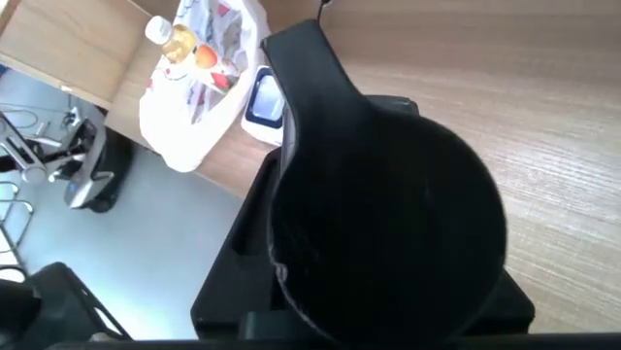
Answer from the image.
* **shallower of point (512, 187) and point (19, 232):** point (512, 187)
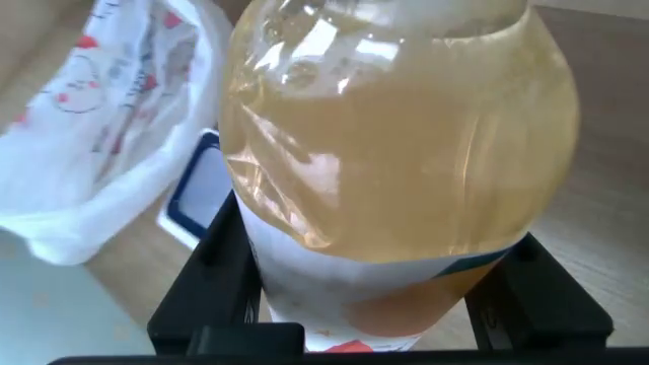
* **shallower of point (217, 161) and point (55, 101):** point (217, 161)
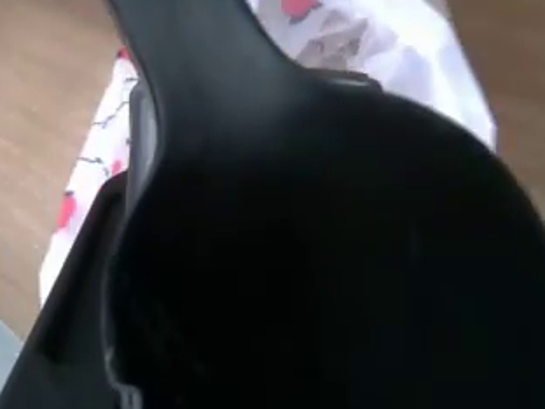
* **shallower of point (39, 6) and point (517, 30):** point (517, 30)
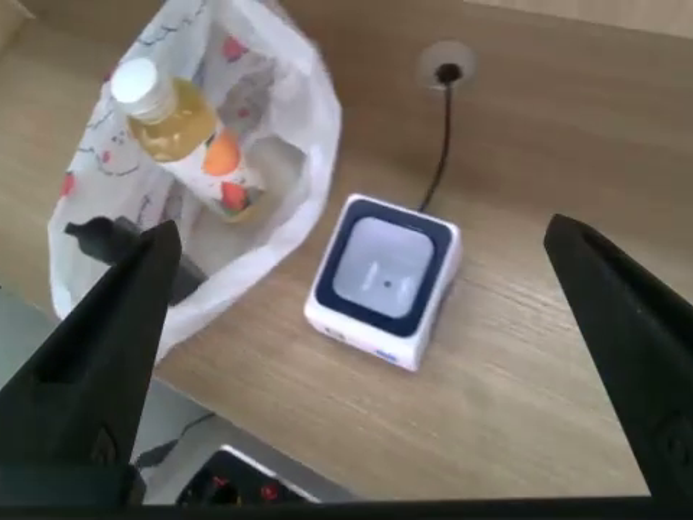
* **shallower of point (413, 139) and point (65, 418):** point (65, 418)
